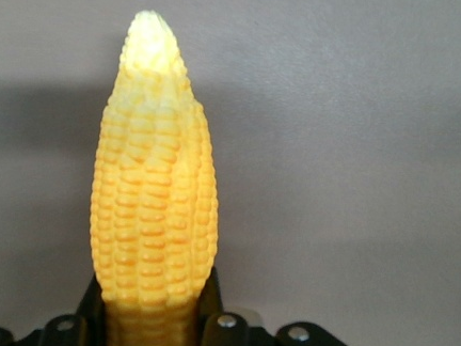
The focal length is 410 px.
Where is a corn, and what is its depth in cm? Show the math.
Position in the image: (154, 197)
Endpoints: (91, 201), (217, 201)
Apparent size = 217 - 91 = 126 px
Real size ≈ 4.2 cm
Distance = focal length × real size / apparent size = 410 × 4.2 / 126 = 13.7 cm
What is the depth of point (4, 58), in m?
0.181
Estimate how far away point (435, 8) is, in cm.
18.0
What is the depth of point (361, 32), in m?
0.181
